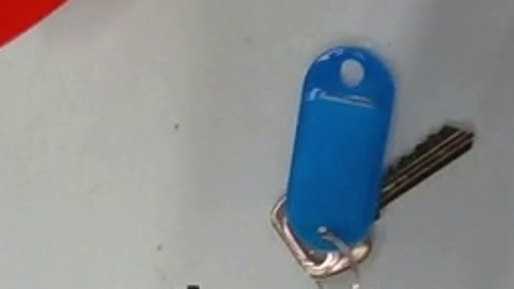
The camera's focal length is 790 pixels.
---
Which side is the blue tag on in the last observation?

right

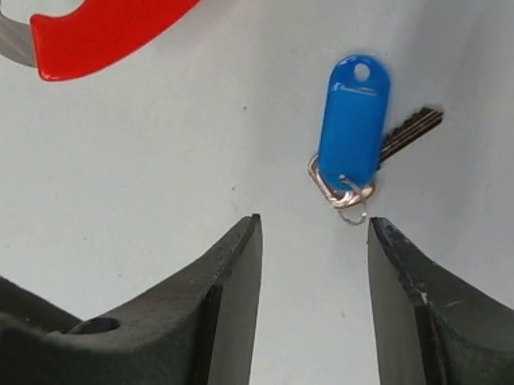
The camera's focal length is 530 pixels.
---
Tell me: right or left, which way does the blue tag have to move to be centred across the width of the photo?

left

